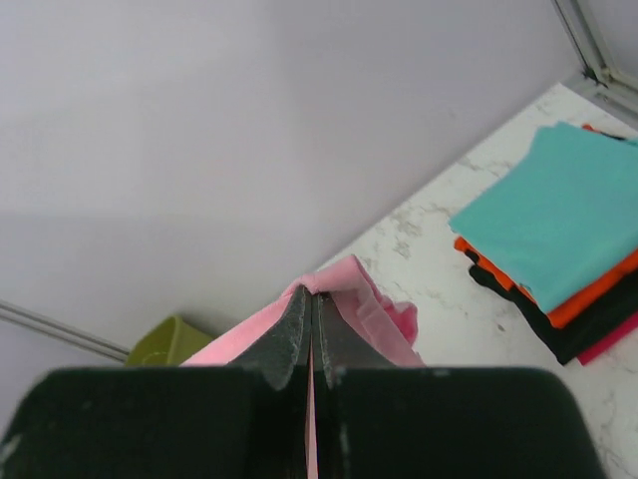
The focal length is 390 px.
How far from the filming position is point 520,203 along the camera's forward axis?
1.584 ft

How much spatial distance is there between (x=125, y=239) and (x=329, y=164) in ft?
1.465

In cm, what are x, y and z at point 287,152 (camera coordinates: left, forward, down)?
(5.4, 70.5, -16.0)

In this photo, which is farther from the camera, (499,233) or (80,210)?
(80,210)

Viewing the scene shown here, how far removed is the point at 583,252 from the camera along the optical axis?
394 millimetres

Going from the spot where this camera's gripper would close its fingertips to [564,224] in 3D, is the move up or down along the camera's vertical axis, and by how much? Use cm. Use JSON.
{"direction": "up", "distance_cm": 3.9}

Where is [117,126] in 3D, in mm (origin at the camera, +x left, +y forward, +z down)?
(335, 647, -191)

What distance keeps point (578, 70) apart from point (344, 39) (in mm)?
403

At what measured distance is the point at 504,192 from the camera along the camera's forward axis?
51.1cm

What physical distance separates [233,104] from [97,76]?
0.209 metres

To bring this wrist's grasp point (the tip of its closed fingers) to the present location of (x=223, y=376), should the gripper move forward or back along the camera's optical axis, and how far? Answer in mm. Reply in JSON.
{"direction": "back", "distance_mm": 115}

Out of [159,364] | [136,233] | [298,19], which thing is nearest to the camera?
[298,19]

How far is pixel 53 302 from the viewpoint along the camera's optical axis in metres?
0.897

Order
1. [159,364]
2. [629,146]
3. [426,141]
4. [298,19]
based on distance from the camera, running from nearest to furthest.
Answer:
[629,146] < [298,19] < [426,141] < [159,364]

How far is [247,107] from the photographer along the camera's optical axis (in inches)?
25.41

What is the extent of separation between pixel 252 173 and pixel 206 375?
71.5 cm

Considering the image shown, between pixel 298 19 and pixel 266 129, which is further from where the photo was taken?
pixel 266 129

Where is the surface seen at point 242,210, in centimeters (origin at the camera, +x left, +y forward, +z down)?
(14.9, 77.9, -6.1)

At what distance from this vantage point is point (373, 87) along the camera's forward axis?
2.107ft

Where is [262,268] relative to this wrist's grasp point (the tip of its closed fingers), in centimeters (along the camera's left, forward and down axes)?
(12.2, 74.0, 4.4)

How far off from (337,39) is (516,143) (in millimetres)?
343

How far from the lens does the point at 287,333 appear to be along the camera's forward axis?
0.318ft

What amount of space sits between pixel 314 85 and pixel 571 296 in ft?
1.545

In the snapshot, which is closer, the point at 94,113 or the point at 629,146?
the point at 629,146

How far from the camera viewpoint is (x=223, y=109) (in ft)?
2.115

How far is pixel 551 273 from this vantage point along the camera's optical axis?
1.329 feet

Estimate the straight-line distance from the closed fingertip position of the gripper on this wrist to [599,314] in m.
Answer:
0.382
